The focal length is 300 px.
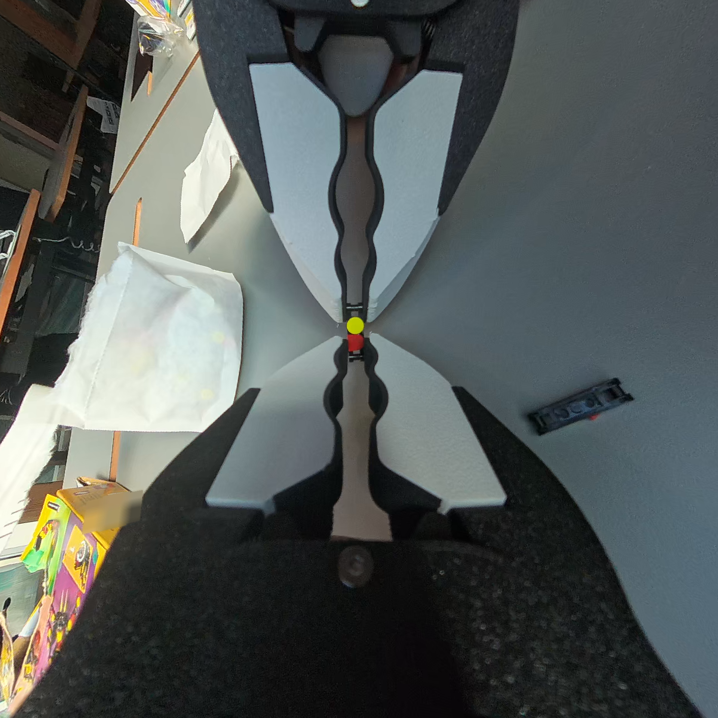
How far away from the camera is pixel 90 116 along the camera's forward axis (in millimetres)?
2150

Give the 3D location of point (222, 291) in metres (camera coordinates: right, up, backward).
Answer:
(-0.100, 0.049, -0.220)

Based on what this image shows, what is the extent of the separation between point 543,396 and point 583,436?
0.017 m

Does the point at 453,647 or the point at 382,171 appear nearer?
the point at 453,647

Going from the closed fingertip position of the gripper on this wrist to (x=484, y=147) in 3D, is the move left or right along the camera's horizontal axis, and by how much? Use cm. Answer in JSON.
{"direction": "right", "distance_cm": 6.1}

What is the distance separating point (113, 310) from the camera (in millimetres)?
168

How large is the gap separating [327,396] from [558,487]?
0.062m

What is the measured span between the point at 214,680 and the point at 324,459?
39 mm

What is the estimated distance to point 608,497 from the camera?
94 millimetres

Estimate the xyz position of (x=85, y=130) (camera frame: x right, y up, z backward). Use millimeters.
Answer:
(-1928, 1612, -2123)

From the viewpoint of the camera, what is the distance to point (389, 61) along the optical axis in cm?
10.5

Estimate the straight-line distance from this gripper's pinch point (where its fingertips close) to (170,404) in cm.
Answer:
13.3

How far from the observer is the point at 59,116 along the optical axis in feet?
14.139

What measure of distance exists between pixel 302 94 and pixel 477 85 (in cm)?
5.4

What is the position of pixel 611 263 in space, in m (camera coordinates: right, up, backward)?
(0.090, 0.034, -0.107)

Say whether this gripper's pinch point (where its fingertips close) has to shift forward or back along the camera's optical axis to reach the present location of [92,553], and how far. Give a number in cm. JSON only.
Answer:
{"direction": "forward", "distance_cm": 4.5}

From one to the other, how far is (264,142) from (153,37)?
745mm

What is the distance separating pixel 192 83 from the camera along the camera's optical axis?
46.3 centimetres

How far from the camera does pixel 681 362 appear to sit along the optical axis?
0.300 ft

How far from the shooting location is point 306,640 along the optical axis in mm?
42

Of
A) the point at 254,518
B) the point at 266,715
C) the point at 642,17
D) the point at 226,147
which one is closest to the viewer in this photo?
the point at 266,715

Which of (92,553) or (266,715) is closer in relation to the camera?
(266,715)

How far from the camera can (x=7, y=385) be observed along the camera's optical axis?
1316mm

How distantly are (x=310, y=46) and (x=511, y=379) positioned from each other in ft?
0.415

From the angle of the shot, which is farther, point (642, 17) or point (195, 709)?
point (642, 17)

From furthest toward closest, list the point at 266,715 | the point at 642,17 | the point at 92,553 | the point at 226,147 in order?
the point at 226,147, the point at 92,553, the point at 642,17, the point at 266,715

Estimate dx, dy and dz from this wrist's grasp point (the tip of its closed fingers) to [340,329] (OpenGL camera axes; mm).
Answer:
(-10, 8, -31)
